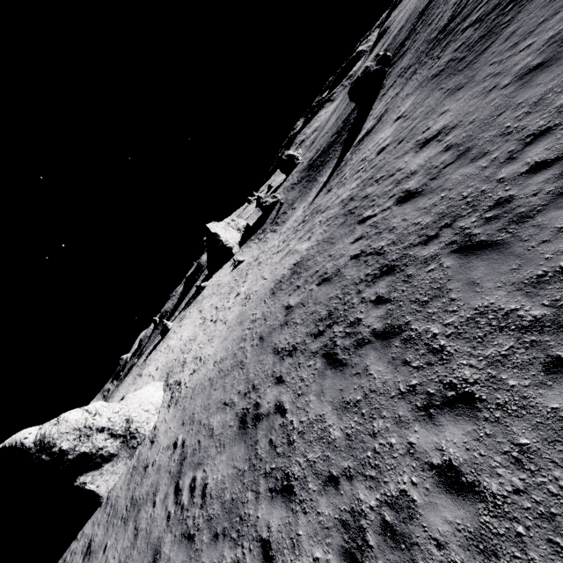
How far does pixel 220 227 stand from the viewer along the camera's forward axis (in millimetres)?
53844

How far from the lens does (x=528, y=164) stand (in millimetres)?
5754

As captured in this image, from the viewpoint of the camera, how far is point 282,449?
6934 millimetres

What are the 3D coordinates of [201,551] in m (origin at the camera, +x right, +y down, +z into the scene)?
(-2.05, 6.87, 7.17)

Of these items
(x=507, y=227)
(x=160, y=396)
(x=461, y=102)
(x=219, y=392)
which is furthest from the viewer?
(x=160, y=396)

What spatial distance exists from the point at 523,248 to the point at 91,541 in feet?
64.7

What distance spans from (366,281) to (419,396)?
405cm

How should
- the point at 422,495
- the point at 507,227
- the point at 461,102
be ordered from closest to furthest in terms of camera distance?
the point at 422,495 → the point at 507,227 → the point at 461,102

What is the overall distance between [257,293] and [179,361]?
33.9 ft

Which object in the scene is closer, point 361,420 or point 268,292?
point 361,420

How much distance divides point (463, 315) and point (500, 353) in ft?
3.23

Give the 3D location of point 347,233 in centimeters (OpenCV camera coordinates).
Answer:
(284, -208, 1220)

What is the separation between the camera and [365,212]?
11867 mm

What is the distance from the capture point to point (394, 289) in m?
7.02

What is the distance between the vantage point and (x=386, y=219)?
31.7ft

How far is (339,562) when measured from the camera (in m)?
4.30

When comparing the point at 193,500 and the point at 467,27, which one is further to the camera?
the point at 467,27

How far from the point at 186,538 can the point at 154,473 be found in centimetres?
569

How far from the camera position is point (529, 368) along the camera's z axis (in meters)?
3.75

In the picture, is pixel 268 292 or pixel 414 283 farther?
pixel 268 292

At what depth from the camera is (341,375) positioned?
22.2 feet

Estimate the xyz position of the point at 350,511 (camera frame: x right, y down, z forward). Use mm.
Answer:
(1137, 3789, 4637)

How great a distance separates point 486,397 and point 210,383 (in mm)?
12988
